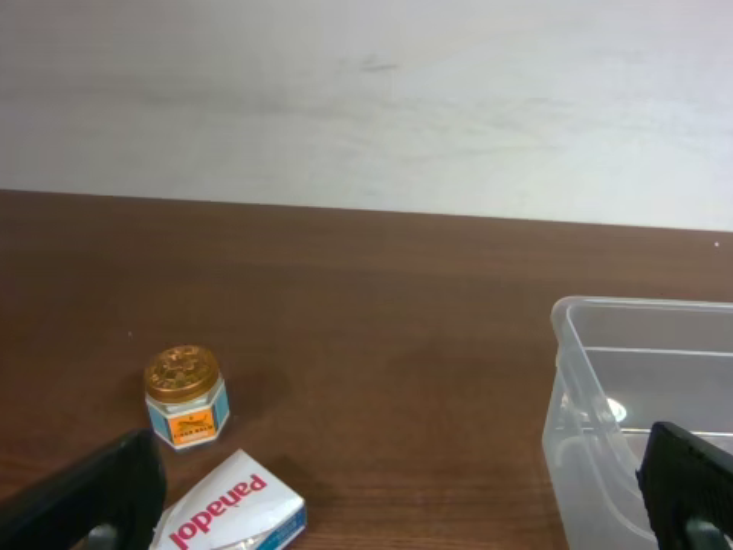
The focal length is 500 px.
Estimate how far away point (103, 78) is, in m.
0.556
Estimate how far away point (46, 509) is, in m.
0.065
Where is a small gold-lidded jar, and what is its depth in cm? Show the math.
Location: (187, 404)
Opposite edges: (174, 347), (198, 444)
Span in pixels = √((198 − 174)² + (444 − 347)²) = 100 px
Real span ≈ 5.8 cm
Depth = focal length × real span ÷ span in pixels = 500 × 5.8 ÷ 100 = 29.0 cm
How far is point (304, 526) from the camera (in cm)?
24.7
